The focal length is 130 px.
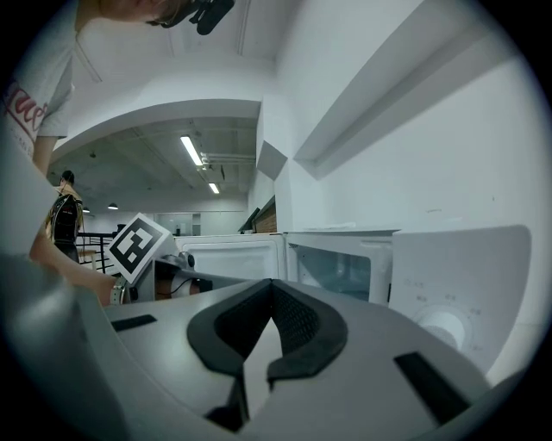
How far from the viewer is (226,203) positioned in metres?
5.17

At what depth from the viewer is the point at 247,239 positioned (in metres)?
0.39

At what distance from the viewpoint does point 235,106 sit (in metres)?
0.95

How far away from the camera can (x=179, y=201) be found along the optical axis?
485.2cm

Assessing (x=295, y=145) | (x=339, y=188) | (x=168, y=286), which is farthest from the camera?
(x=295, y=145)

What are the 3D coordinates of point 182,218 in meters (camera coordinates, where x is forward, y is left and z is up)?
(5.029, 4.020, -0.063)

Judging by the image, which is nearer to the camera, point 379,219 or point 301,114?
point 379,219

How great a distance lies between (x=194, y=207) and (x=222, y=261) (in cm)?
558.3

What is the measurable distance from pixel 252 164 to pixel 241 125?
1356 millimetres

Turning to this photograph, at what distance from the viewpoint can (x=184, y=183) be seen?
493.0 cm

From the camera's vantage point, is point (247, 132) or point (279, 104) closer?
point (279, 104)

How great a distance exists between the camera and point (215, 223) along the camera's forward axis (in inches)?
202.21

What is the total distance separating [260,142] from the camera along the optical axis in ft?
3.13

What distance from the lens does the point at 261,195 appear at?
91.18 inches

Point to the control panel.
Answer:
(449, 284)

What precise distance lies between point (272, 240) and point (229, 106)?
1269 mm

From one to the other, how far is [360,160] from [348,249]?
0.50 m

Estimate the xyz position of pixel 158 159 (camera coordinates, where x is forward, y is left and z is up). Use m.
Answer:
(3.136, 3.688, 1.820)
